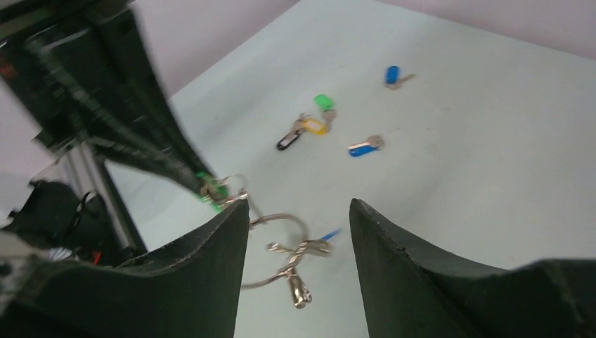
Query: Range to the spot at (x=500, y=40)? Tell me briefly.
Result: The spot at (x=500, y=40) is at a depth of 53.0 centimetres.
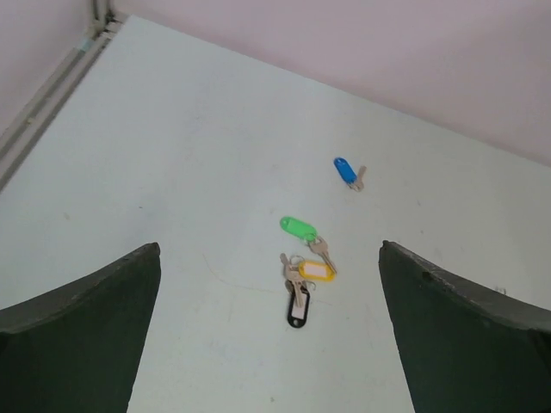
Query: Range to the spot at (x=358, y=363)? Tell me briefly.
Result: The spot at (x=358, y=363) is at a depth of 41.6 centimetres.
